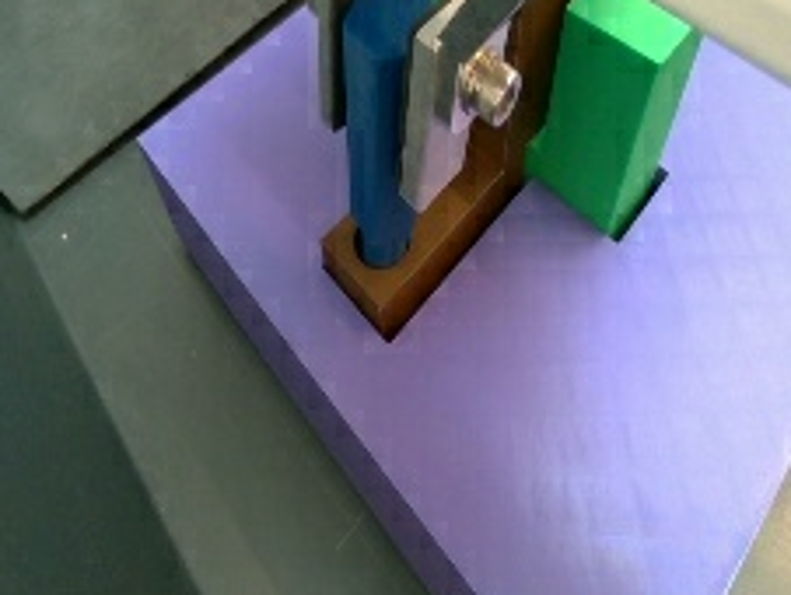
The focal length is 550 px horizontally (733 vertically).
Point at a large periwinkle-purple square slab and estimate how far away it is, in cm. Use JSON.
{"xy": [579, 442], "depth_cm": 15.4}
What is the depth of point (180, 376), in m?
0.240
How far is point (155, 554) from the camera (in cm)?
19.3
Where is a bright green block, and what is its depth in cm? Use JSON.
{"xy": [624, 61], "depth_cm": 15.2}
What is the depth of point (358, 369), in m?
0.173
